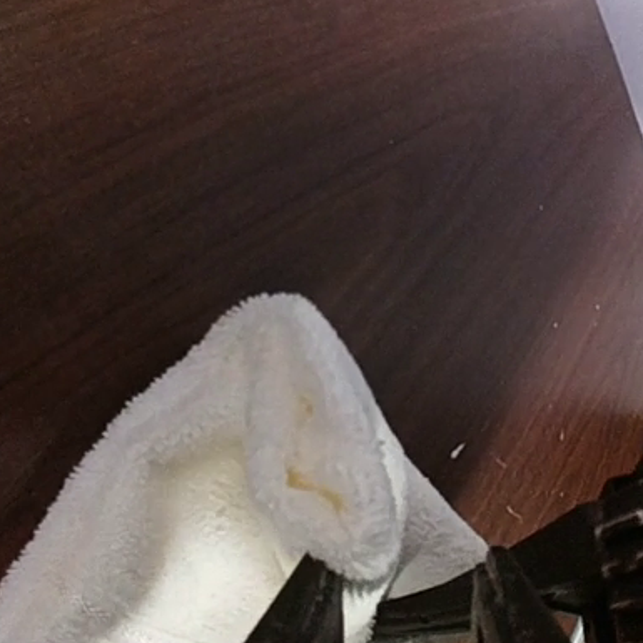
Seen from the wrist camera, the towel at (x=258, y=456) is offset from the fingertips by 1.3 inches to the left.
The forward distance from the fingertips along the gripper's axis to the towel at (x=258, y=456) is 1.2 inches.
